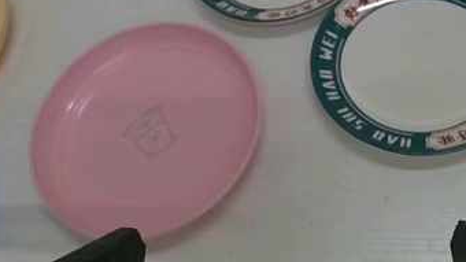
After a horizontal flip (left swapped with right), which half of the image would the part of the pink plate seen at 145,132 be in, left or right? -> Right.
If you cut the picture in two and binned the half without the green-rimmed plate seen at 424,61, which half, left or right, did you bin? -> Left.
